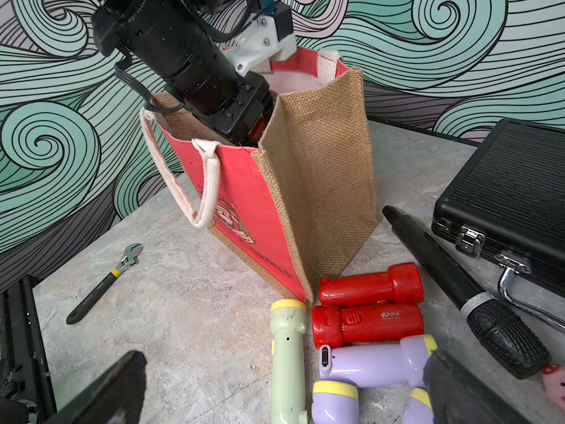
**Question:** Which way, left or right in the image, would the pale green flashlight at (288, 366) be shoved if the black microphone at (464, 288) were pushed straight into it?
**Answer:** left

**Question:** Suppose something hits the pale green flashlight at (288, 366) on the side opposite the black microphone at (464, 288). Does the pale green flashlight at (288, 366) move right or left in the image?
**Answer:** right

